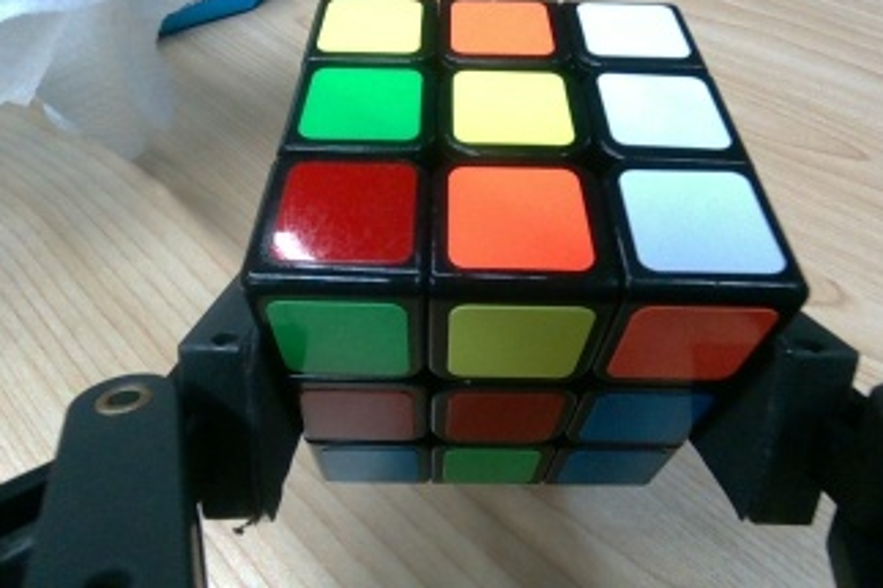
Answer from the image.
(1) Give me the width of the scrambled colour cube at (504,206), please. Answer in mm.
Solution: That'd be about 58 millimetres.
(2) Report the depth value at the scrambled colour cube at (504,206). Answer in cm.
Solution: Depth: 6.8 centimetres.
